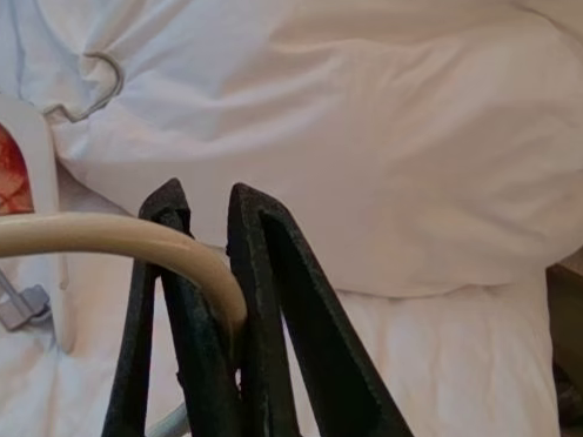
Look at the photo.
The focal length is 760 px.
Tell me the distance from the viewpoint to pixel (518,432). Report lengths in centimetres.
85.3 cm
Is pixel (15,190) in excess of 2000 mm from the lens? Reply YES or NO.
NO
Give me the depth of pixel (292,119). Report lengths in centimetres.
80.2 cm
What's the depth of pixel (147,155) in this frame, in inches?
30.6 in
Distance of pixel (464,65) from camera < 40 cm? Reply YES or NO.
NO
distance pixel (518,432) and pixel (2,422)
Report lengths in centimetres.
54.4 cm
